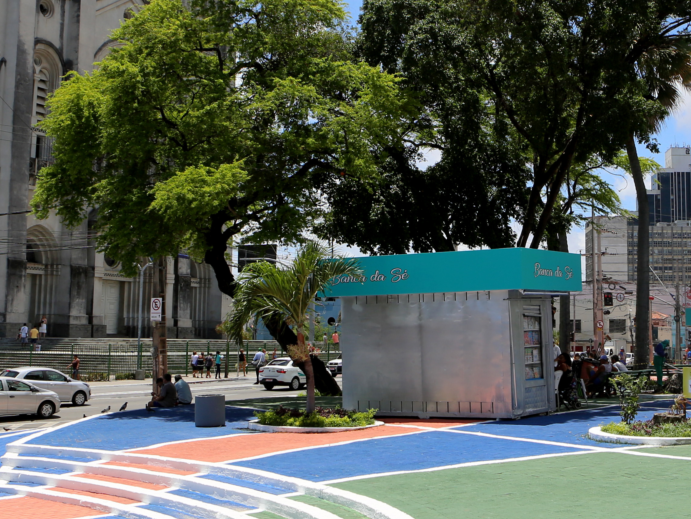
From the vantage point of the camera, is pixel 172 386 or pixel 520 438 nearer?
pixel 520 438

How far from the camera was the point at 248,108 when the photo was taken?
2571cm

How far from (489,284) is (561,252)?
2.12 metres

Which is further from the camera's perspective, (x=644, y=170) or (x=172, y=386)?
(x=644, y=170)

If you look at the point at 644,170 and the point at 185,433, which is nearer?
the point at 185,433

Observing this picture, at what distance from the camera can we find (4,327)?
55614mm

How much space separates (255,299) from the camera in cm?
2186

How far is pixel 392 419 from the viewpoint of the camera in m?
23.1

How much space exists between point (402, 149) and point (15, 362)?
87.8ft

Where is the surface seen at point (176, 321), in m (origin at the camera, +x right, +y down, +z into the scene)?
(-10.29, 3.77, 65.80)

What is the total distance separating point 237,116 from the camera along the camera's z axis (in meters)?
25.6

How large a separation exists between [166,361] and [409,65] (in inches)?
494

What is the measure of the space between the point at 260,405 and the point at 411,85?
31.5ft

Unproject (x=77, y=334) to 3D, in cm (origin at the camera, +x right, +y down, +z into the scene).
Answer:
(-1479, 408, 5990)

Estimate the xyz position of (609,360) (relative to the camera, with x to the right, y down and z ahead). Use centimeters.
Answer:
(929, 355, 3585)

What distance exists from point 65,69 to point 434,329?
44088mm

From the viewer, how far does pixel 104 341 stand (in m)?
58.5

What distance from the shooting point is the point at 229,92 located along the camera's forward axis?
26390 mm

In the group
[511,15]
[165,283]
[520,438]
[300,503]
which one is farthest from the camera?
[165,283]

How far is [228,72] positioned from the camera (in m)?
27.2

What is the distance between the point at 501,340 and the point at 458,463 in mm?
7144

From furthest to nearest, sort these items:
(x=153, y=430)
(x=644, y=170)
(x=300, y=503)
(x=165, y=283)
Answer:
(x=165, y=283)
(x=644, y=170)
(x=153, y=430)
(x=300, y=503)

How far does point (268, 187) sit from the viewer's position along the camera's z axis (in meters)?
26.3
